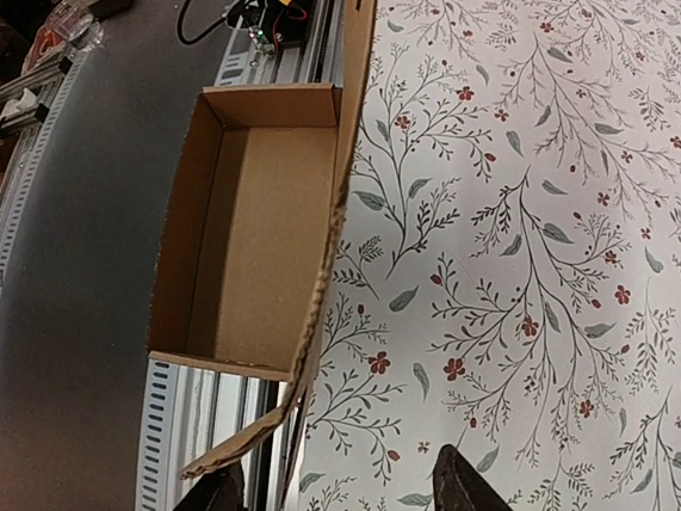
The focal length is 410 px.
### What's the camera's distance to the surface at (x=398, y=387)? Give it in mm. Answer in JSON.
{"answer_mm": 325}

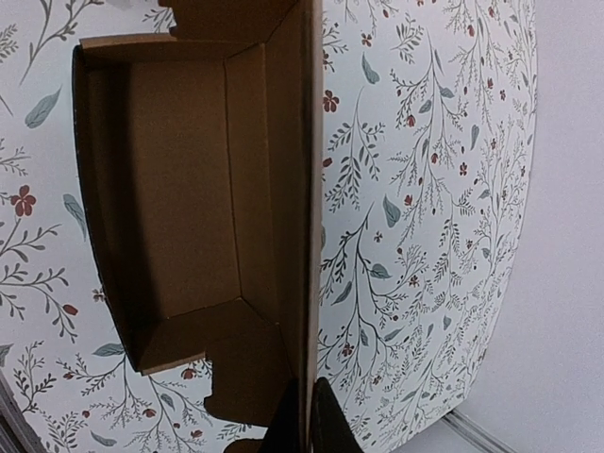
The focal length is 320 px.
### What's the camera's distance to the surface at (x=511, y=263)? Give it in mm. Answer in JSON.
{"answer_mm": 493}

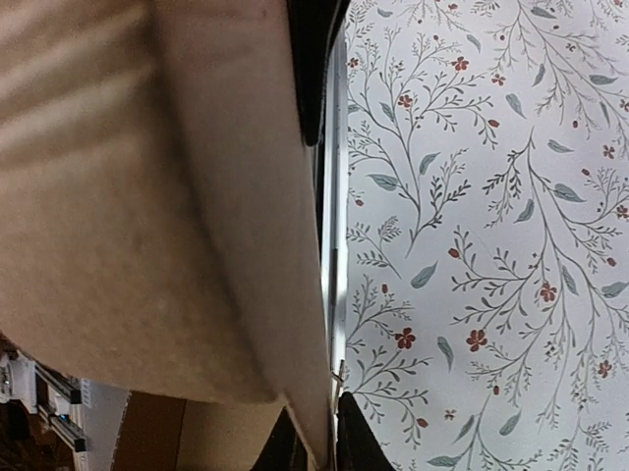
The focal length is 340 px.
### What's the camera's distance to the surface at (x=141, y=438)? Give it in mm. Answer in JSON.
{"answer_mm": 129}

